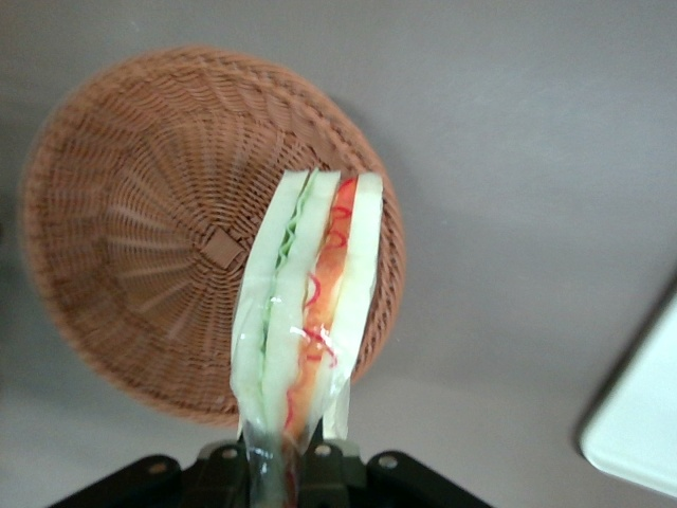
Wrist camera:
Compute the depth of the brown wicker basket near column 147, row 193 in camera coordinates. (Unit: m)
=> 0.336 metres.
